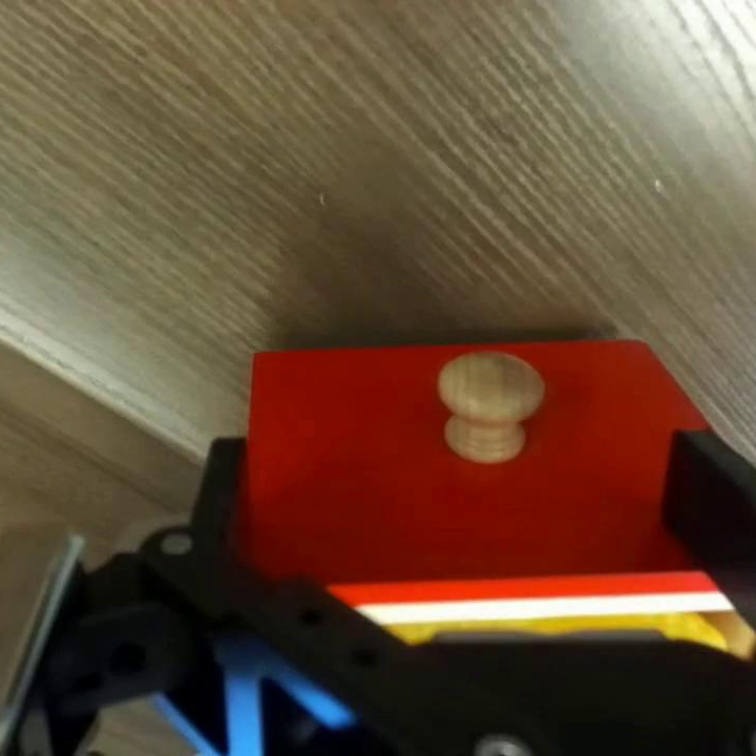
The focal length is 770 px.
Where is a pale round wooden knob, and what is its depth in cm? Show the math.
Position in the image: (491, 386)
Edge pixels: (490, 352), (490, 462)
Apparent size = 462 - 352 = 110 px
Real size ~ 2.7 cm
Depth = focal length * real size / apparent size = 770 * 2.7 / 110 = 18.9 cm
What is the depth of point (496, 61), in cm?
19.2
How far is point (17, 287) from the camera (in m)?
0.22
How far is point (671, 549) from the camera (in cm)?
15.5
